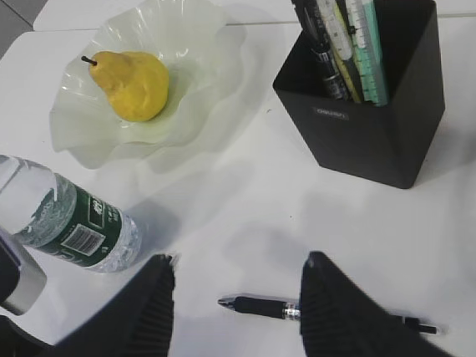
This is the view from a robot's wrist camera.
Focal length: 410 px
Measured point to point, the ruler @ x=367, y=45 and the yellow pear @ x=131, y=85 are 244 millimetres apart.
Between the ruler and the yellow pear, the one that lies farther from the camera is the yellow pear.
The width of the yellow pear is 70 millimetres.
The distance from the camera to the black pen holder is 228 millimetres.
